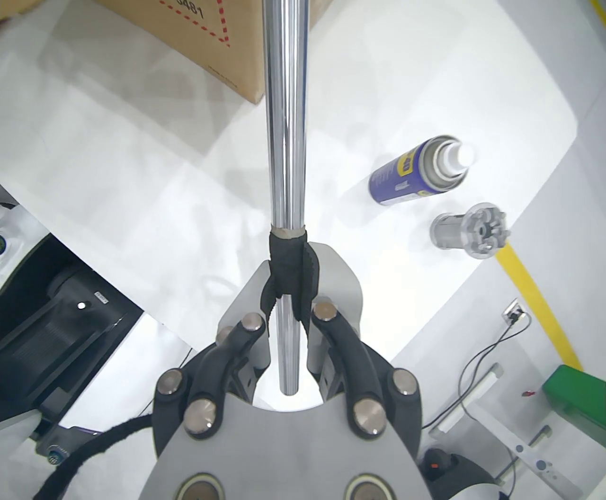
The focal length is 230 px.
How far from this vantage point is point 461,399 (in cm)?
102.7

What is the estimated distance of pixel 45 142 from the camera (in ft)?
0.745

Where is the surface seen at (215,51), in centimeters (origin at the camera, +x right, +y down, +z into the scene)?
(-6.6, -17.4, 18.6)

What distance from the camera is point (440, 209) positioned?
28.0cm

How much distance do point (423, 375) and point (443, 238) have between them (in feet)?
3.277

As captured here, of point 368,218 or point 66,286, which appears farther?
point 66,286

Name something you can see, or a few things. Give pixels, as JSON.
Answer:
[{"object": "chrome rod", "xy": [284, 118]}]

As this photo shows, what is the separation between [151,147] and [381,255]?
0.289m

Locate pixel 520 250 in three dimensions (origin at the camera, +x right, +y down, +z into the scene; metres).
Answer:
(1.092, -0.012, 1.009)

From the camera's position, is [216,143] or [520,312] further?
[520,312]

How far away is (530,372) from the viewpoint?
42.94 inches

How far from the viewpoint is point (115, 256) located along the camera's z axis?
0.247 metres

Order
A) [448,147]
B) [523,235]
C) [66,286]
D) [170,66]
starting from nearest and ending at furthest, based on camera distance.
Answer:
[448,147] < [170,66] < [66,286] < [523,235]

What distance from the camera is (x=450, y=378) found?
3.312ft

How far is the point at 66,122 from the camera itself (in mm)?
227

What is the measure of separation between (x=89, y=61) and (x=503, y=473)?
7.249ft

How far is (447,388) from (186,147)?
4.451 feet

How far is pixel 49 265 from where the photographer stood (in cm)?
54.0
